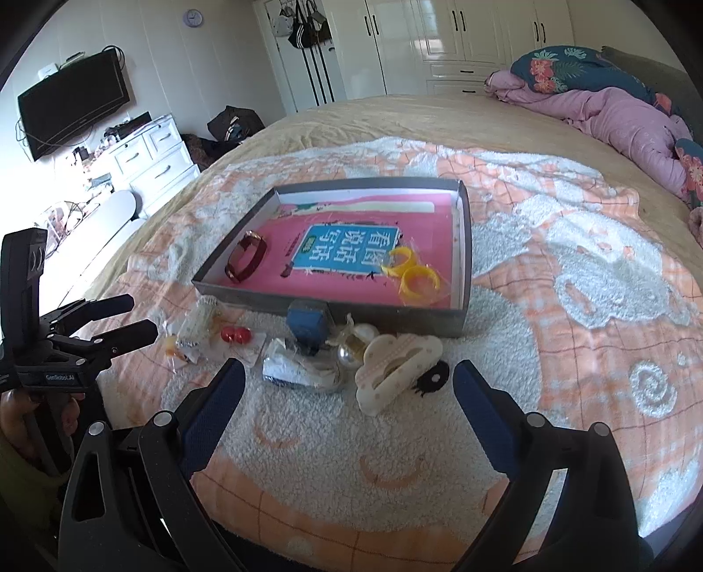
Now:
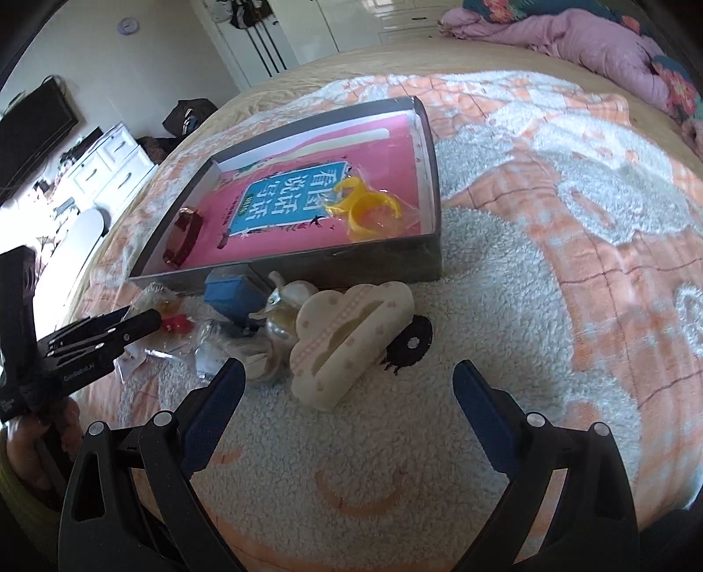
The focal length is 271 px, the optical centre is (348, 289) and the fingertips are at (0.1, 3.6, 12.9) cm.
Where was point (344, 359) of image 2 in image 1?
[395, 381]
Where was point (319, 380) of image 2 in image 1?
[377, 392]
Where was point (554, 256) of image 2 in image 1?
[540, 333]
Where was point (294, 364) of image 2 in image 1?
[358, 380]
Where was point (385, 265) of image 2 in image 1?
[425, 323]
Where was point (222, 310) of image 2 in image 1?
[298, 332]
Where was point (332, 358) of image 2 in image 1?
[387, 380]
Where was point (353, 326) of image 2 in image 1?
[402, 361]
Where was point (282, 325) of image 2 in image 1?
[352, 352]
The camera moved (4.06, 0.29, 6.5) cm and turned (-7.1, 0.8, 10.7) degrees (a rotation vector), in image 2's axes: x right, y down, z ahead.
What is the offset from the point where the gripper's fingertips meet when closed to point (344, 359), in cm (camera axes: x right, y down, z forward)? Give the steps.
Same point in image 1: (395, 381)
Lens distortion: too large to triangulate
Depth ≈ 11.8 cm
Right of the camera = (x − centre x) × depth ÷ focal length = (344 − 348) × 11.8 ÷ 271 = -0.2 cm
Down from the camera = (y − centre y) × depth ÷ focal length = (359 − 289) × 11.8 ÷ 271 = 3.0 cm
Offset = (right, down, depth) − fingertips = (-0.2, 3.0, 11.8) − (0.1, 3.6, 12.9) = (-0.3, -0.6, -1.1) cm
Between the fingers? yes
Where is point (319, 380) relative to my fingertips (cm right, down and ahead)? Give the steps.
Same point in image 1: (377, 392)
Lens distortion: small
Without the rotation = (377, 392) rotated by (7.1, -0.8, -10.7) degrees = (387, 349)
Shift in x = 387 − 319 = 68 px
Pixels from centre = 387 − 348 = 39 px
Depth = (focal length × move right − pixels from centre × move ahead) ÷ shift = (271 × 4.06 − 39 × 6.5) ÷ 68 = (1100.26 − 253.5) ÷ 68 = 846.76 ÷ 68 = 12.5 cm
Right of the camera ≈ -1.4 cm
Down from the camera ≈ 4.3 cm
Offset = (right, down, depth) − fingertips = (-1.4, 4.3, 12.5) − (0.1, 3.6, 12.9) = (-1.5, 0.7, -0.4) cm
Between the fingers? yes
